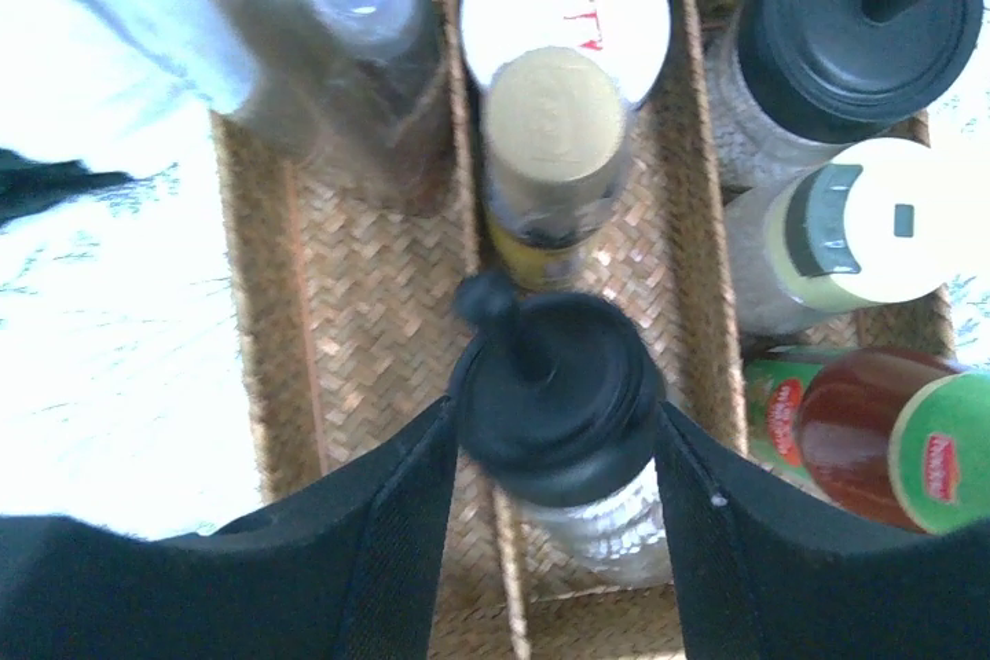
**Question:** Does the small bottle at pixel (849,241) fit in 3.2 inches of space side to side? Answer yes or no.
**Answer:** Yes.

**Question:** Give the true size of the small bottle at pixel (849,241) along its longest axis. (Unit: inches) Round it. Spell it out.
**Answer:** Three inches.

**Question:** What distance separates the white-capped jar at pixel (613,30) from the small bottle at pixel (849,241) in inches? Round it. Spell it out.
**Answer:** Four inches.

**Question:** Depth estimate for the small bottle at pixel (849,241), please. (Unit: inches) Round it. Spell it out.
**Answer:** Six inches.

